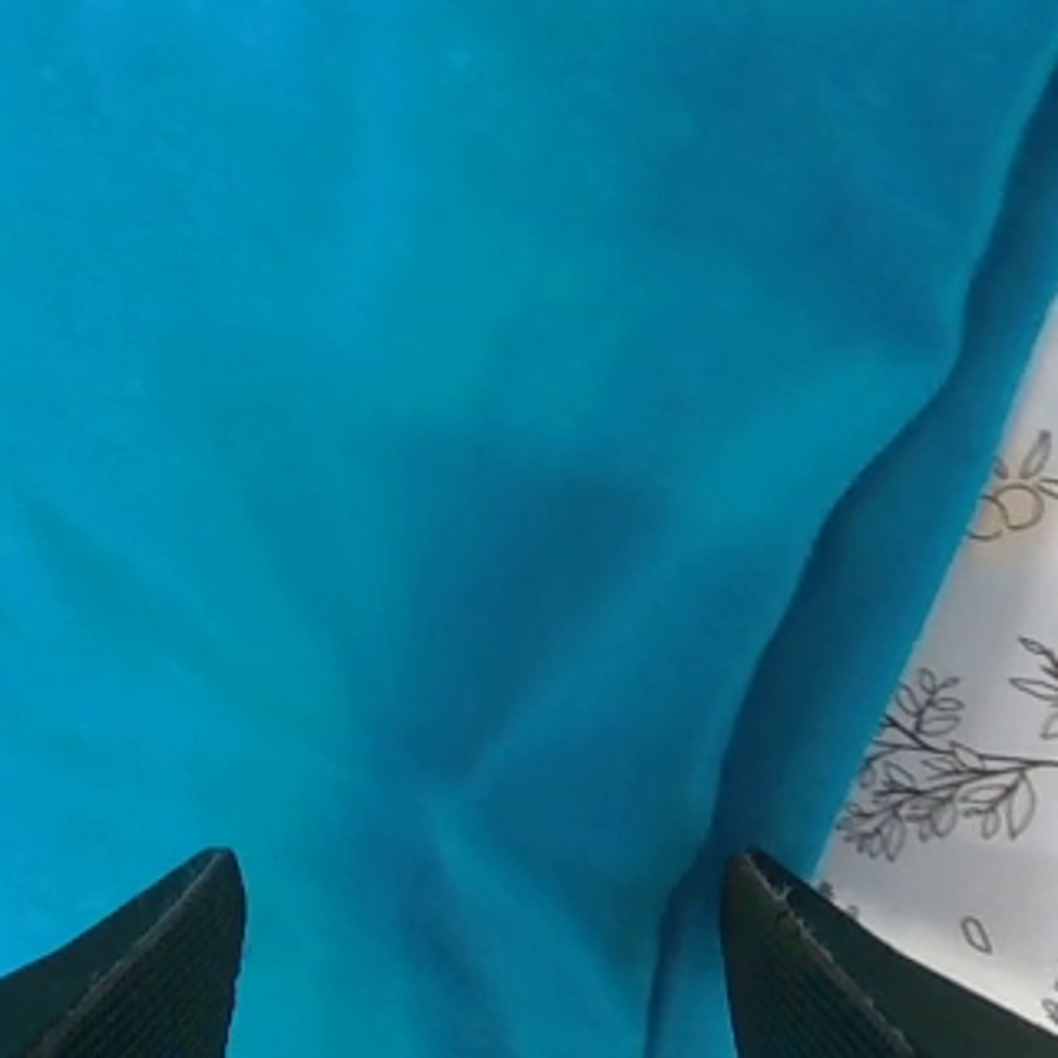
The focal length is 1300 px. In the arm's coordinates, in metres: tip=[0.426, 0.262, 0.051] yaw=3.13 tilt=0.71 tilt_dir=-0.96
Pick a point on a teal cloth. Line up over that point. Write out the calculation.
Teal cloth: pixel (381, 405)
Spot straight below the gripper: (527, 834)
Error right in the picture: about -0.020 m
Error up in the picture: about 0.051 m
Picture right, in the arm's axes = (cos(yaw), sin(yaw)) = (cos(3.13), sin(3.13)) = (-1.000, 0.012)
Picture up, in the arm's axes = (-sin(yaw), cos(yaw)) = (-0.012, -1.000)
Move = error right * picture right + error up * picture up = -0.020 * (-1.000, 0.012) + 0.051 * (-0.012, -1.000) = (0.019, -0.051) m
Goal = tip + move = (0.426, 0.262) + (0.019, -0.051) = (0.445, 0.211) m
Distance to move = sqrt(0.019^2 + (-0.051)^2) = 0.054 m
Lined up before the move (within 0.02 m)? 0.054 >= 0.02, so no
